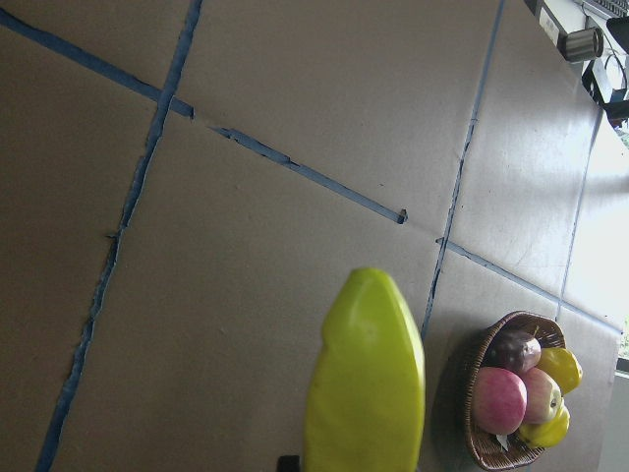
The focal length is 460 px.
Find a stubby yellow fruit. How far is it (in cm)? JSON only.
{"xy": [368, 387], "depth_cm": 12.4}
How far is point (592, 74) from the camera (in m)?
1.037
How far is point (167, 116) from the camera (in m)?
0.352
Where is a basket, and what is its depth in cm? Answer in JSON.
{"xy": [486, 449], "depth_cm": 61.9}
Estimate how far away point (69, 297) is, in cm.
31.6
